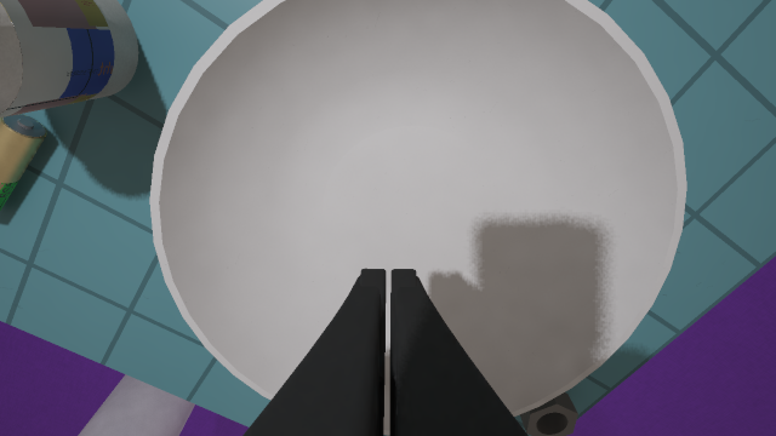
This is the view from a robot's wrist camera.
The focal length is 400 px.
From fingertips to the nut, what's the distance (centimeters)?
Answer: About 19.0 cm
Can you tell me how I should move the hand, sideways, vertically and forward or back, to get to the bowl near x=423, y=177 (centimeters)?
Answer: Right 1.4 cm, up 0.2 cm and forward 8.6 cm
Gripper needs to go left or right to reach point x=75, y=132?
Answer: Left
Could you tell me how far to the left or right point x=104, y=7 is from the fingers (centimeters)?
Answer: Left 9.7 cm
how far do the fingers have to go forward to get to point x=774, y=237
Answer in centimeters.
Answer: About 9.3 cm
Which one, up or down in the camera frame, makes the tool point straight at point x=104, y=7?
Answer: Up
Give the along-axis distance from the fingertip plane to point x=75, y=132. Answer in centimeters.
Answer: About 8.8 cm
How far must I translate sideways so my jaws align with point x=774, y=237 (centimeters)?
Answer: Right 18.0 cm
